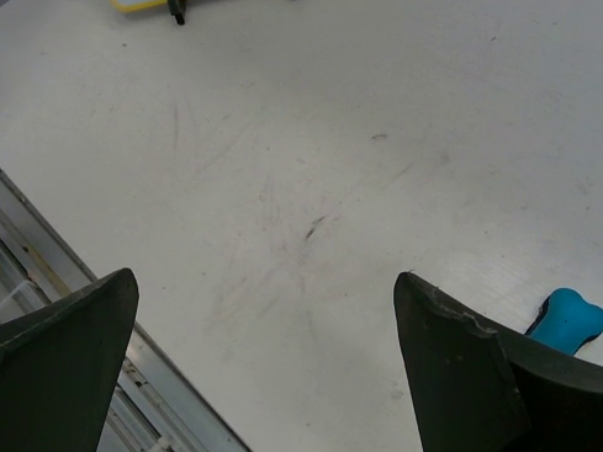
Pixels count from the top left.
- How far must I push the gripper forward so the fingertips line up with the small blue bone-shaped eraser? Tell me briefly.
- 7.6 centimetres more.
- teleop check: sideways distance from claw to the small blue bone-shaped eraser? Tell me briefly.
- 20.1 centimetres to the right, approximately.
